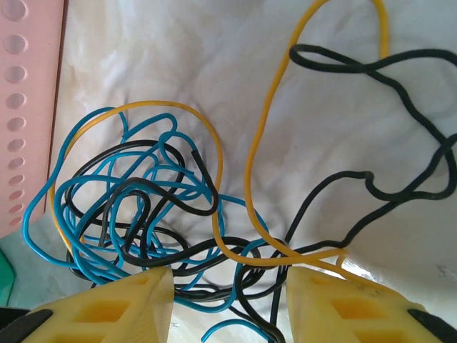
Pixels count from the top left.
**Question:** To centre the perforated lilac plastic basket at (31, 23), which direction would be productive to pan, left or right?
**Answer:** left

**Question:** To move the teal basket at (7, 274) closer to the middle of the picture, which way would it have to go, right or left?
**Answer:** right

